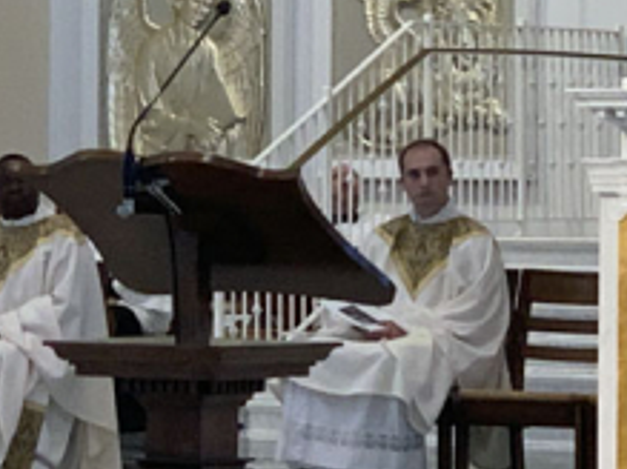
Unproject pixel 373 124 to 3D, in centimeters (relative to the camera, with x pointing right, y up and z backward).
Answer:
(27, 50, -1551)

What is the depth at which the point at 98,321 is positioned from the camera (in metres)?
12.3

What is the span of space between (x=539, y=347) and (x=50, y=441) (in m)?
1.73

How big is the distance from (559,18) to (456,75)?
975 mm

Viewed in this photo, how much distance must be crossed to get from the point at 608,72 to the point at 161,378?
435 inches

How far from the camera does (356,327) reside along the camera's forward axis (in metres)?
11.4

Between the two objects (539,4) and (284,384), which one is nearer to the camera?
(284,384)

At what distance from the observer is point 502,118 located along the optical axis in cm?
1583

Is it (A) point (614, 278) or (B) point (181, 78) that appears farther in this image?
(B) point (181, 78)

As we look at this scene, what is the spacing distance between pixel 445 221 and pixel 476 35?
14.4 ft

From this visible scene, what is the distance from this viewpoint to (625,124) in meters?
6.51

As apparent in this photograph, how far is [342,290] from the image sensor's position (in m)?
5.36

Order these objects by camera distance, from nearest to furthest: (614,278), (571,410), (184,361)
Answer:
(184,361)
(614,278)
(571,410)

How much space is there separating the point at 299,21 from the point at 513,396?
6.66 meters

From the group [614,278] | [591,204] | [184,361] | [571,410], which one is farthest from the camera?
[591,204]

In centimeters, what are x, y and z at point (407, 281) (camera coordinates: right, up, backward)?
(32, -16, -1163)

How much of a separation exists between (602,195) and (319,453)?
4640mm

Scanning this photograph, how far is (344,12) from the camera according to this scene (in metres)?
17.2

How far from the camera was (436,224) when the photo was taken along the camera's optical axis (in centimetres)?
1165

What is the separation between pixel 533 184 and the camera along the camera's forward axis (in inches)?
619

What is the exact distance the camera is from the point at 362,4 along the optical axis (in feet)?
56.3

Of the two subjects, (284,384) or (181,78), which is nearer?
(284,384)

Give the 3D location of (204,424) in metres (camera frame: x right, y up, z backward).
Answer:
(-0.17, -0.29, -5.30)
